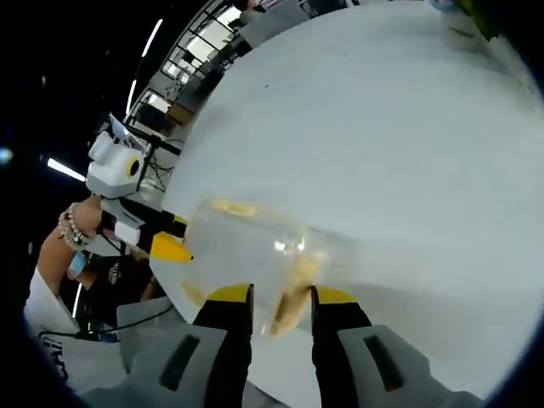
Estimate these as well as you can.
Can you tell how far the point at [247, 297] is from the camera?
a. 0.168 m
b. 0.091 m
b
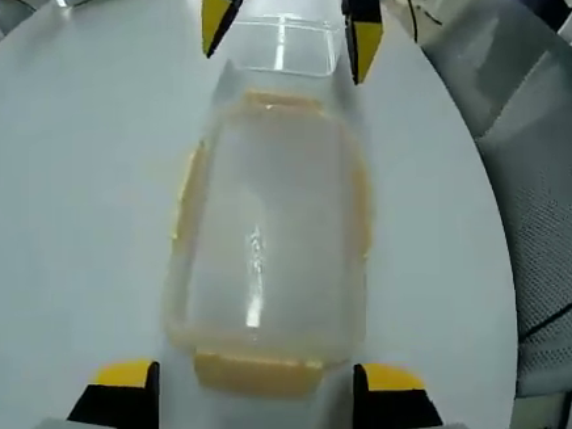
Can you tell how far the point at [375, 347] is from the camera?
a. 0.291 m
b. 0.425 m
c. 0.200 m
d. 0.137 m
d
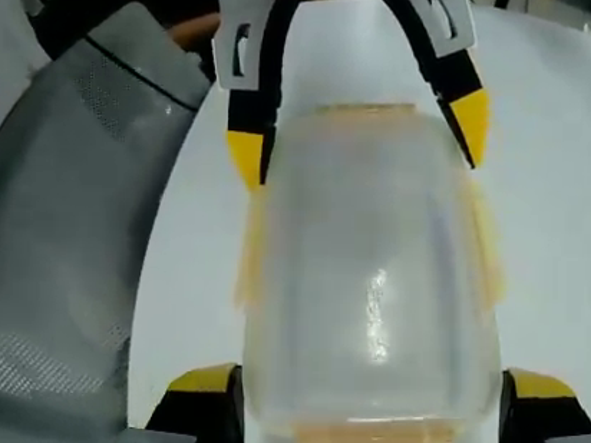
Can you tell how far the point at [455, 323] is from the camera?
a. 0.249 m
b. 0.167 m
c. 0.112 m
c
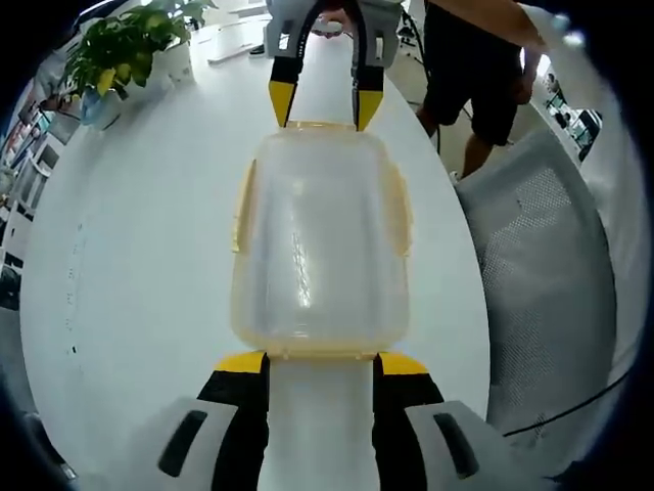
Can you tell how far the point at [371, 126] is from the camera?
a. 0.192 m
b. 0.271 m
b
